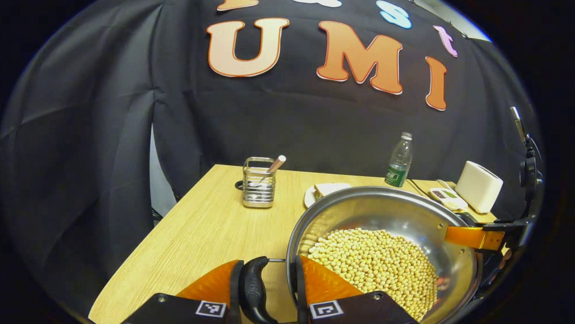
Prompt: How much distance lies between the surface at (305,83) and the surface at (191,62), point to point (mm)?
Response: Approximately 475 mm

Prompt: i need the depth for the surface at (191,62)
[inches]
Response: Approximately 22.3 in

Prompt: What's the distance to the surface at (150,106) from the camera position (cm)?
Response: Approximately 53.3 cm

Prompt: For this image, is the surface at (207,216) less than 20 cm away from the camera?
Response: No

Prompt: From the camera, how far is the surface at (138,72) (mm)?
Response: Approximately 441 mm

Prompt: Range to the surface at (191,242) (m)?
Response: Approximately 0.271 m

